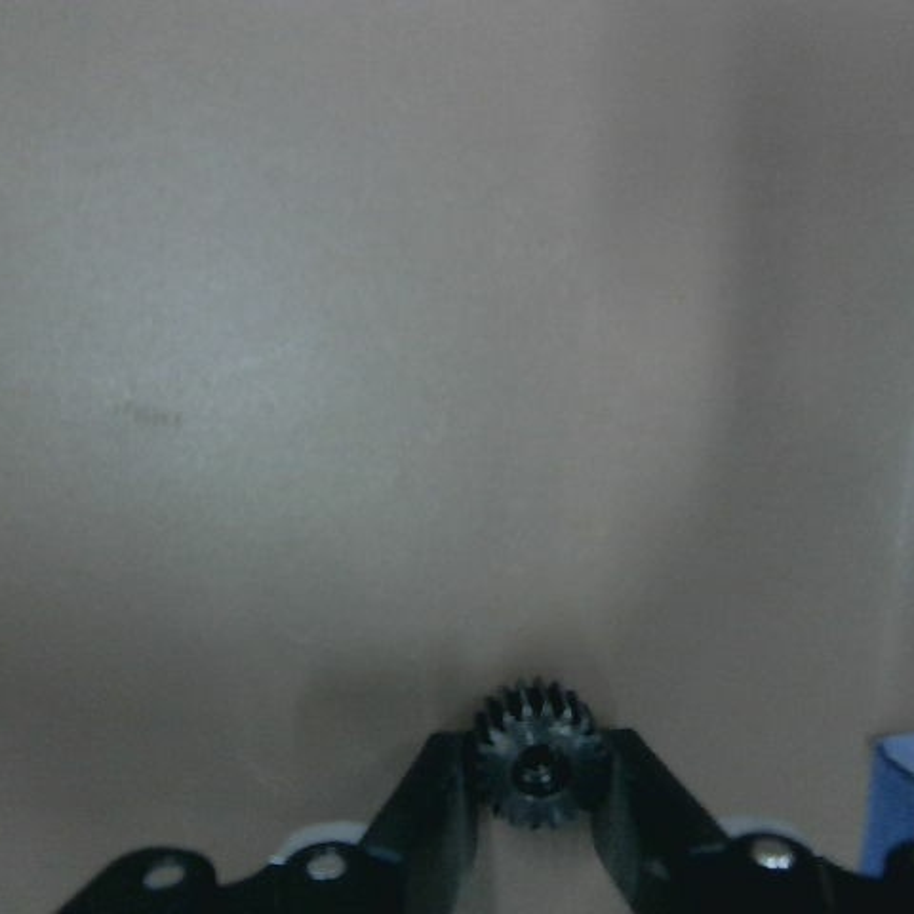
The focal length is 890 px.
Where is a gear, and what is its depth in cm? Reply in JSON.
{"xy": [543, 756], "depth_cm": 14.9}
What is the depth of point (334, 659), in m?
0.157
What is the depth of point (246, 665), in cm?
15.7
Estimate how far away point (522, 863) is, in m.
0.167
